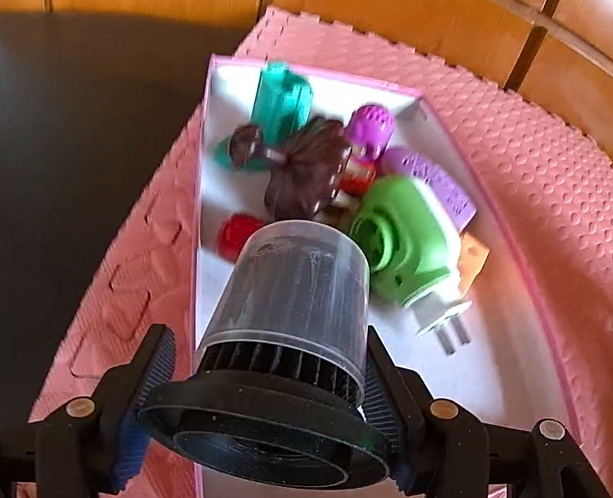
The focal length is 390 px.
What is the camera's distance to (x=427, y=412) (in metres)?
0.077

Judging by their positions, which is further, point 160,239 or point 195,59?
point 195,59

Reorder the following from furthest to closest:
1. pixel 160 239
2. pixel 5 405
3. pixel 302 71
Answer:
pixel 302 71
pixel 160 239
pixel 5 405

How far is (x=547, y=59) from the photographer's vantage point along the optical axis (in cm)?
44.0

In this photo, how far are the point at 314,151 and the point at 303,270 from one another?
9.8 centimetres

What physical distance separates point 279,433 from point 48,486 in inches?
1.80

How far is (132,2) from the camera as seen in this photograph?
1.486 feet

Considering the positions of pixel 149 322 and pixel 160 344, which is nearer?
pixel 160 344

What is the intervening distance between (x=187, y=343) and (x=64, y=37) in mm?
457

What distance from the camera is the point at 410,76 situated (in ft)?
1.323

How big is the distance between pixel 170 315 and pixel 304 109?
0.134 metres

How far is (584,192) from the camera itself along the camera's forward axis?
0.373m

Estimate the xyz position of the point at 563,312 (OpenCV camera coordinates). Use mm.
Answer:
(196, 50, 244)

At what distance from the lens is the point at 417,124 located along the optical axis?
0.315 metres

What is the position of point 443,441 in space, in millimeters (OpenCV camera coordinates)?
(29, 39, 69)

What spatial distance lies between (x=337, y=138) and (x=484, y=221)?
0.127 metres

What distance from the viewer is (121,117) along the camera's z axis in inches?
10.81

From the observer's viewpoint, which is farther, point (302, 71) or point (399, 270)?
point (302, 71)

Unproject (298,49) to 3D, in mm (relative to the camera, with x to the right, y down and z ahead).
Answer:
(-4, -210, 372)

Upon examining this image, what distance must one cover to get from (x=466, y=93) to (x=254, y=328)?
0.451m

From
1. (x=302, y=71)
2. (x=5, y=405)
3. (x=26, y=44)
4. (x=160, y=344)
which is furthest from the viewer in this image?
(x=26, y=44)

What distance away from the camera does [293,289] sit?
93 millimetres

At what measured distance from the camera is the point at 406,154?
0.794 feet
